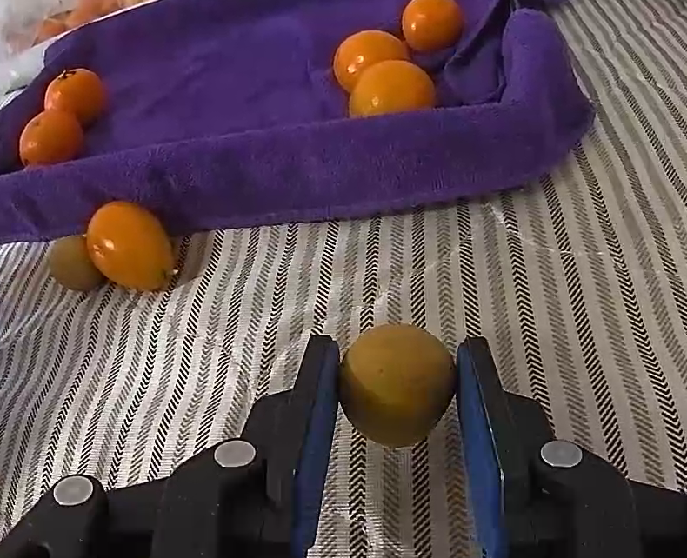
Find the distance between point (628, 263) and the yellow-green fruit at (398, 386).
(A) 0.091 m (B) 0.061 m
A
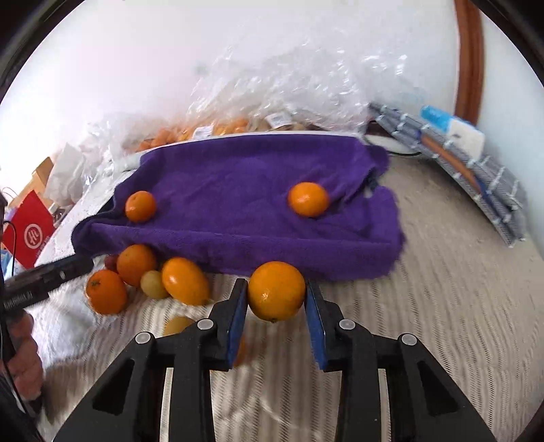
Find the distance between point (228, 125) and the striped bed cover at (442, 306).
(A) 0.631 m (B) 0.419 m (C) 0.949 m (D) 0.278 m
B
